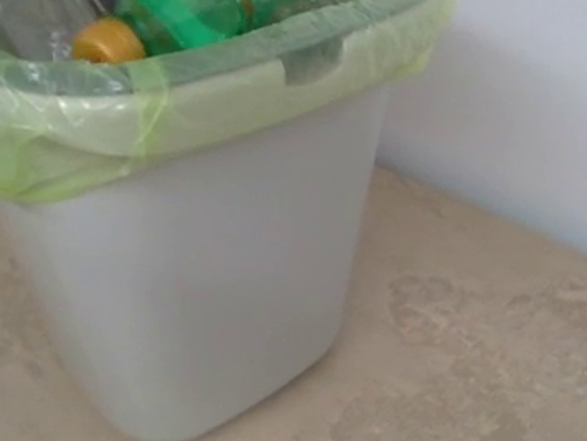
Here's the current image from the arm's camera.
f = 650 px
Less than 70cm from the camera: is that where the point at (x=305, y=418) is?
Yes
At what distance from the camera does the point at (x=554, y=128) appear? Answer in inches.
Looks like 23.6in.
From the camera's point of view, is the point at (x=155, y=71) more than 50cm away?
No
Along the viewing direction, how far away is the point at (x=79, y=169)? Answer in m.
0.244m from the camera.
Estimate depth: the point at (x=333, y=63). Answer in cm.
Roughly 27.0cm from the viewpoint.
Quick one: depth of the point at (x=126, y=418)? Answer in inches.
It's 16.2in away.
